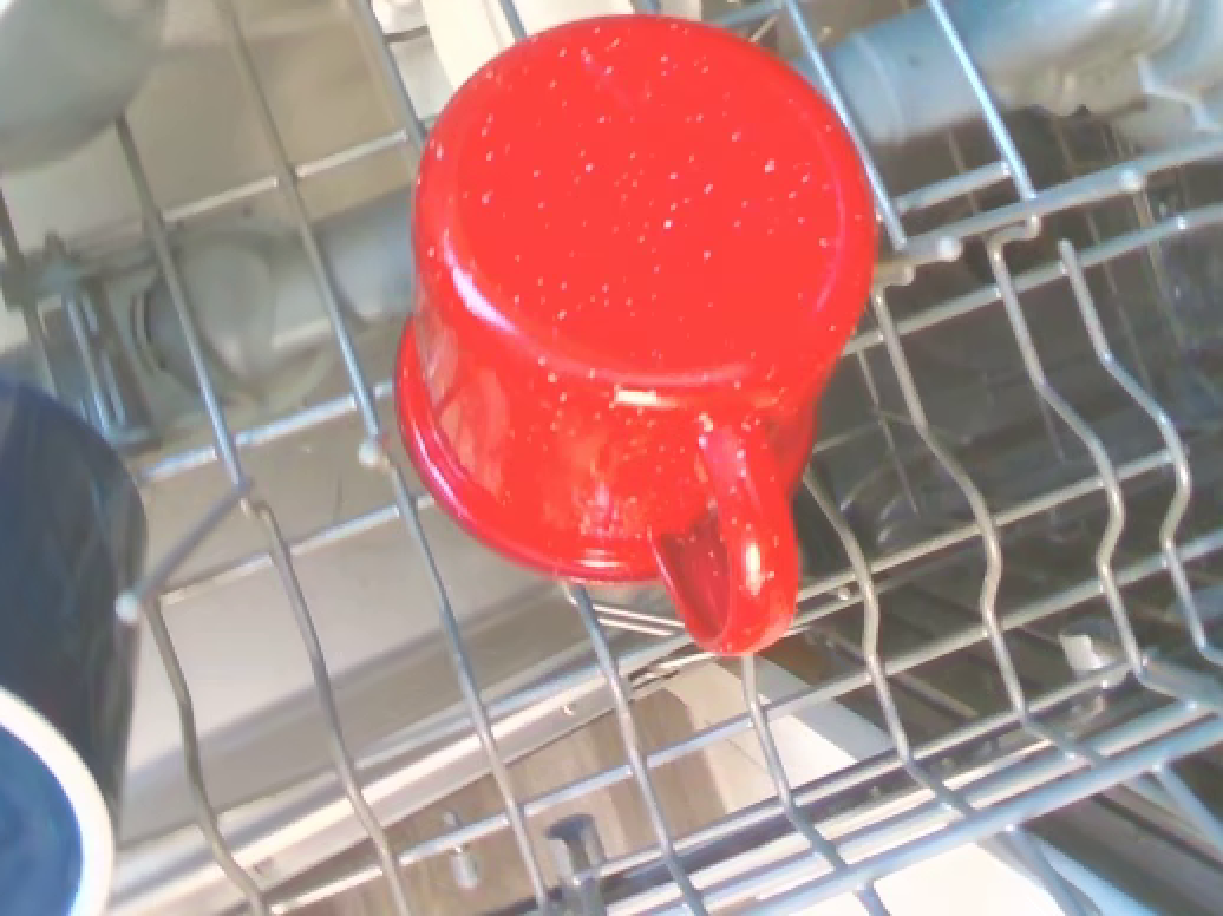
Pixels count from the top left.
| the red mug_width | 7.0 cm |
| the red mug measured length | 11.1 cm |
